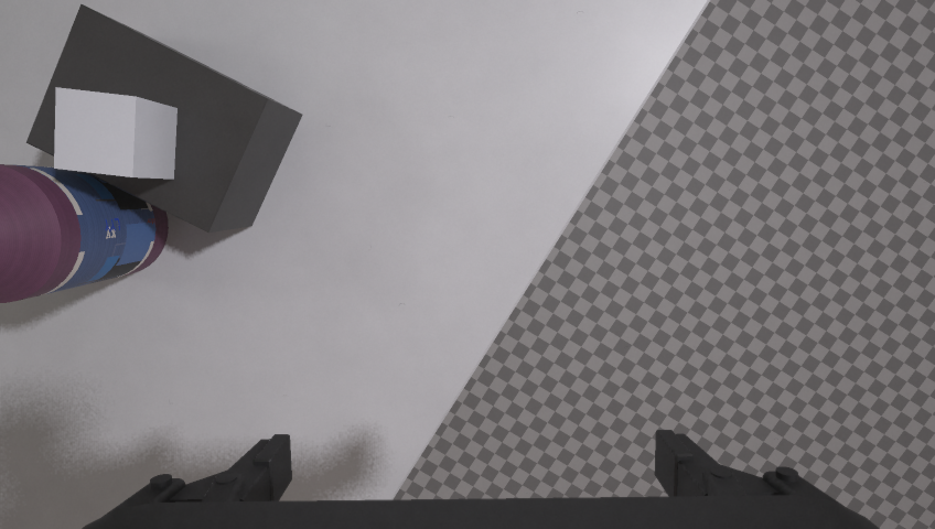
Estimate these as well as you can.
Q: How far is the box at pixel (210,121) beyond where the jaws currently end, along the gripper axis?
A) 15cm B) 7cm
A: A
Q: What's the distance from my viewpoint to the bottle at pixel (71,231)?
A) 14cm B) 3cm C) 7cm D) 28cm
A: D
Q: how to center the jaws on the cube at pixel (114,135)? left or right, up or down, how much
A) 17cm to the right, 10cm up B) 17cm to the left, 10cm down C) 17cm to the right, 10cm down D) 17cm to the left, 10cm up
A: D
